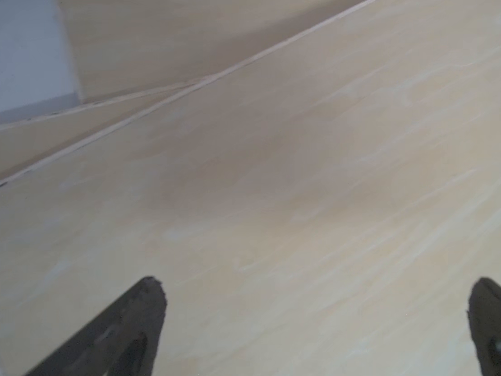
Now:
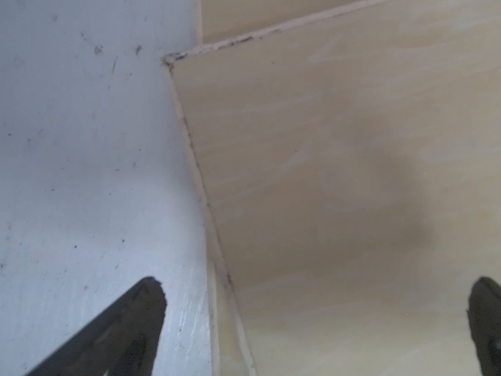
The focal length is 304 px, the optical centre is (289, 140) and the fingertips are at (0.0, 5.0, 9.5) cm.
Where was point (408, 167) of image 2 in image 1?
[156, 247]
